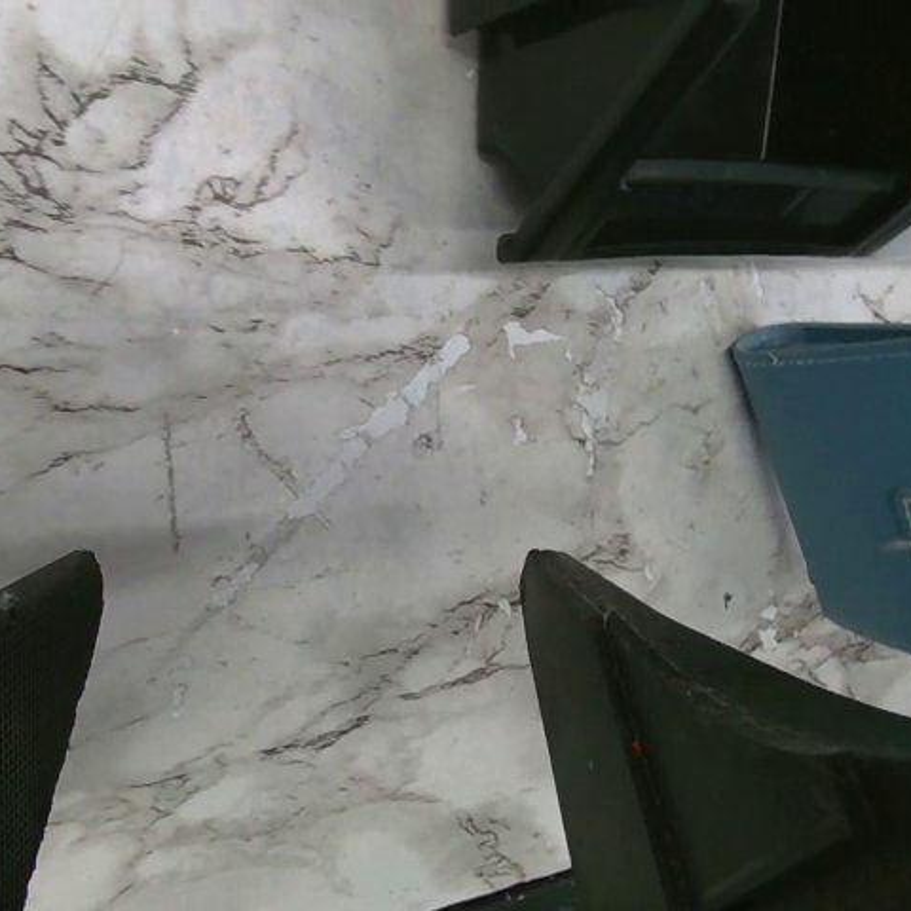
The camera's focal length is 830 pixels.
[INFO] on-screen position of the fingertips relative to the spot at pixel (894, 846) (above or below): Above
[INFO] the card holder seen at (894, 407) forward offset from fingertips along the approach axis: 2.6in
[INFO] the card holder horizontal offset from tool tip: Right by 5.9in
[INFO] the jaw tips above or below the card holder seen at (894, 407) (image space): Below
